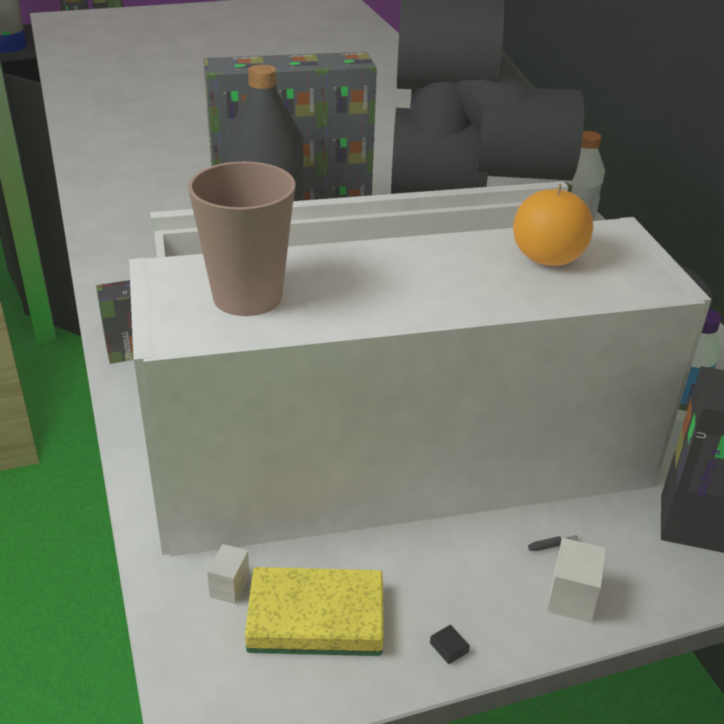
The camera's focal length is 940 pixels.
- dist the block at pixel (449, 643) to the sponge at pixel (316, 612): 0.115 meters.
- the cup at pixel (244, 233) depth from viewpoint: 0.728 meters.
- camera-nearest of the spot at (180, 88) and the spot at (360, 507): The spot at (360, 507).
